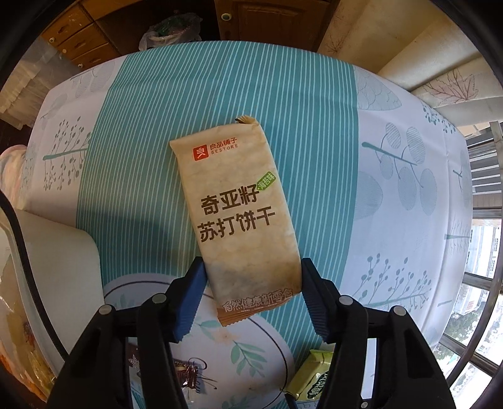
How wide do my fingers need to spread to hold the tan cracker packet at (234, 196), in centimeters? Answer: Approximately 5.3 cm.
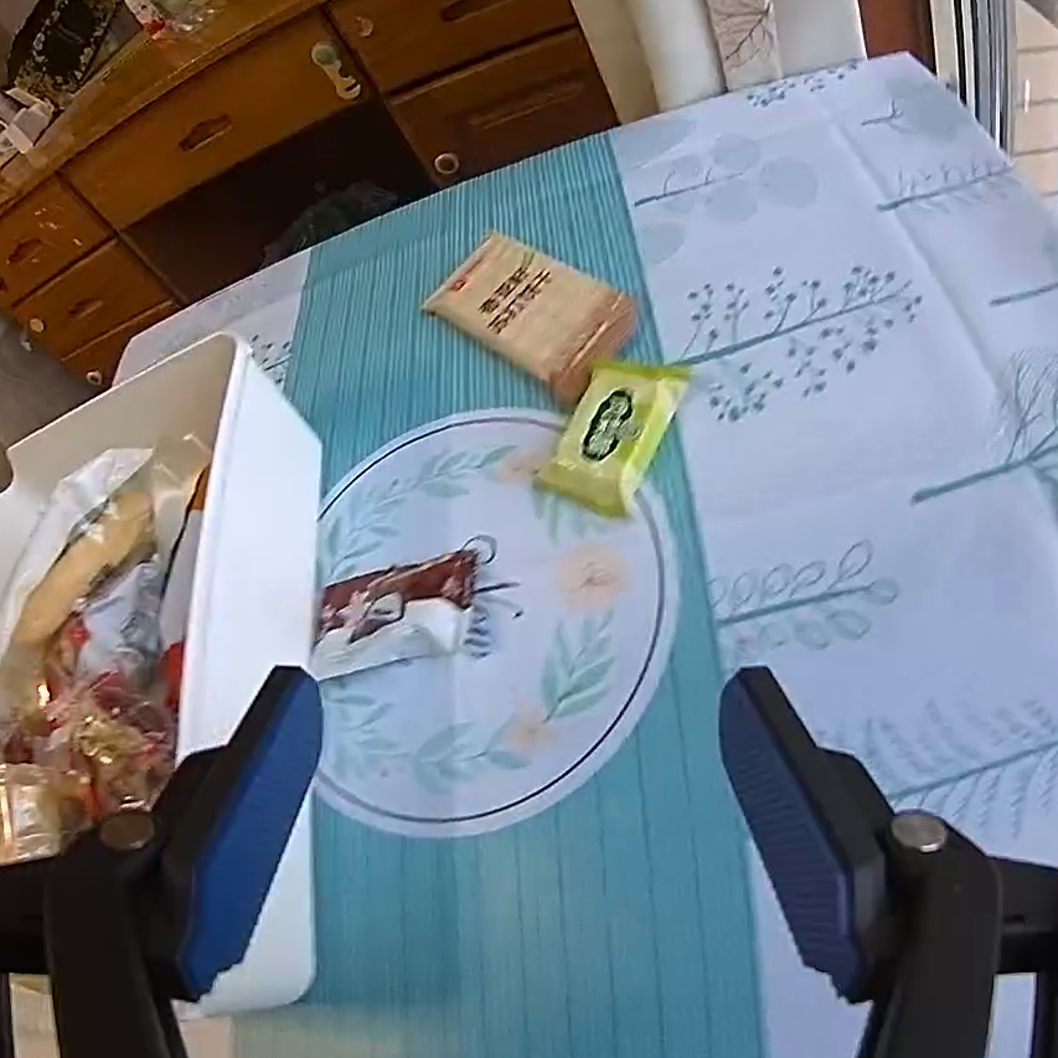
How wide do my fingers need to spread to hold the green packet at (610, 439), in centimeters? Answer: Approximately 4.0 cm.
